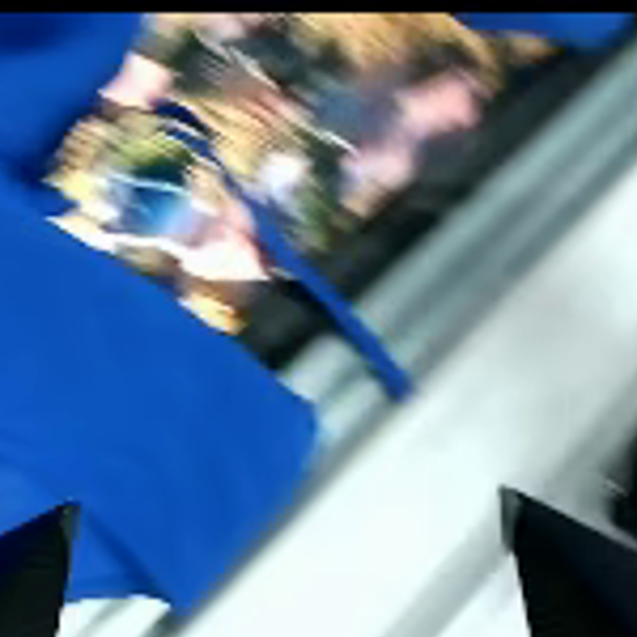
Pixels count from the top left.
What distance is there between the surface at (346,273) and the surface at (477,426)?
1) 52.3 centimetres 2) 29.1 centimetres 3) 16.2 centimetres 4) 9.0 centimetres
Answer: 4) 9.0 centimetres
How far off is the surface at (40,252) from whoever took this picture?
1) 67.3 centimetres 2) 33.2 centimetres
Answer: 2) 33.2 centimetres
From the camera, how far is the surface at (231,528)?
1) 18.1 centimetres 2) 37.0 centimetres
Answer: 2) 37.0 centimetres
Please compute the straight-line distance between the surface at (180,490) and the surface at (286,528).
1) 10.8 centimetres 2) 5.5 centimetres
Answer: 2) 5.5 centimetres
